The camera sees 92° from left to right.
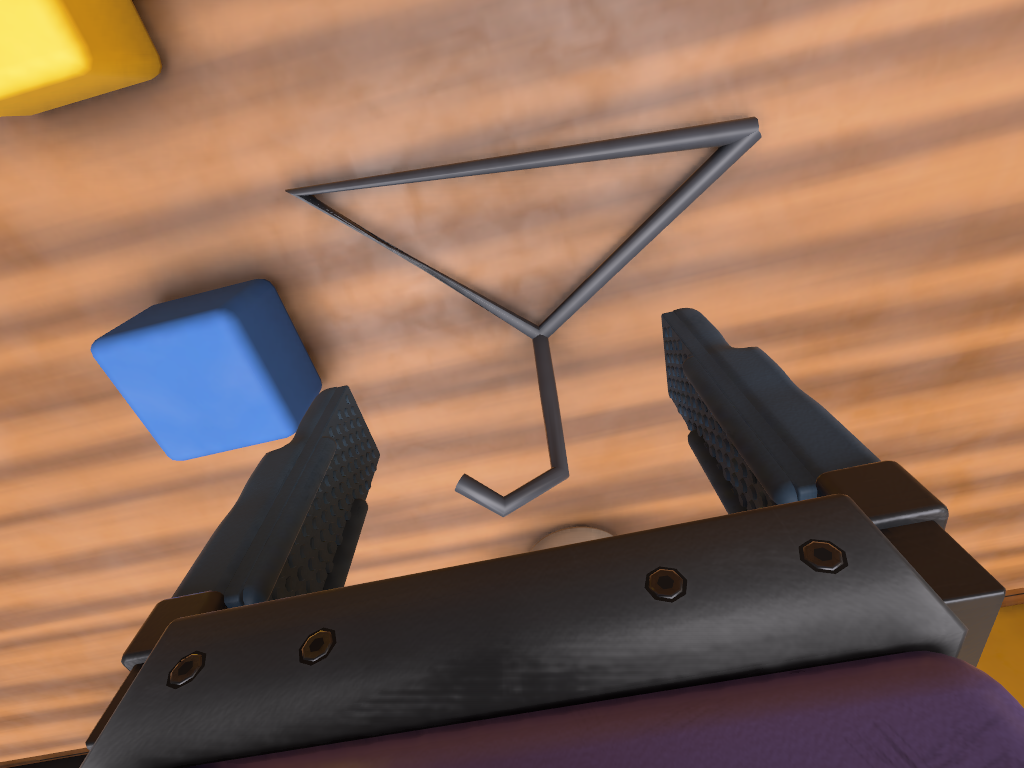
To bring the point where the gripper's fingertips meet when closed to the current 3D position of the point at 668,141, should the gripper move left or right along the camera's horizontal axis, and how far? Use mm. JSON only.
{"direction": "right", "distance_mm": 80}

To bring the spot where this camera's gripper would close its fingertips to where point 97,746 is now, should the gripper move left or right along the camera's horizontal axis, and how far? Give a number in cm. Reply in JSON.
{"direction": "left", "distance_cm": 4.7}

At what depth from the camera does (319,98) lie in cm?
24.7

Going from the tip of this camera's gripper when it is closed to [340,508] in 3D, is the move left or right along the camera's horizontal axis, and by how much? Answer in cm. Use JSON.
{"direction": "left", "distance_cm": 4.4}

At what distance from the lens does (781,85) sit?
0.251 metres

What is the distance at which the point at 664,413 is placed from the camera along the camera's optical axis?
34.9 centimetres

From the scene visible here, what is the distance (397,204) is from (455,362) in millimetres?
102

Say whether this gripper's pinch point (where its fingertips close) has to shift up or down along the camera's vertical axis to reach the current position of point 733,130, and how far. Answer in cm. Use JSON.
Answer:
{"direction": "up", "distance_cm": 12.9}

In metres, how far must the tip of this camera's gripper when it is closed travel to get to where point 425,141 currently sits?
0.171

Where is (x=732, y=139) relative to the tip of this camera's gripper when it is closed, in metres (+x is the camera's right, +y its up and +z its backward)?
(0.113, 0.126, -0.099)

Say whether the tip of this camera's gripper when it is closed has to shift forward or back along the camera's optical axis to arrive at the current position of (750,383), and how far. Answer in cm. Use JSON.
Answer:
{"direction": "back", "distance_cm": 5.1}

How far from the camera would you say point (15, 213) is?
0.883 feet

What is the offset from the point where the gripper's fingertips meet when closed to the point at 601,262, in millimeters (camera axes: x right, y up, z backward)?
(53, 73, -140)

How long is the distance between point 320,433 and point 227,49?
8.67 inches

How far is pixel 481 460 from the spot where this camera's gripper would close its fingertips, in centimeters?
21.9

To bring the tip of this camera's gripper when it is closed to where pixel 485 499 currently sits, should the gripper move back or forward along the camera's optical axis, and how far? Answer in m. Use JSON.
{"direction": "forward", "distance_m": 0.083}

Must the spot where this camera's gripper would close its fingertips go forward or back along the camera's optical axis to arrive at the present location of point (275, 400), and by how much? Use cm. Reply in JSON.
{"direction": "forward", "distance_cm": 11.3}

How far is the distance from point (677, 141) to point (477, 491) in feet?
0.662

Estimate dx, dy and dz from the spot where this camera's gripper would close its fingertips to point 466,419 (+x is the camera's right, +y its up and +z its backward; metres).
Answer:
(-0.031, -0.023, -0.192)

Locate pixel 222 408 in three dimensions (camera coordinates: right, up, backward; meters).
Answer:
(-0.155, -0.013, -0.265)
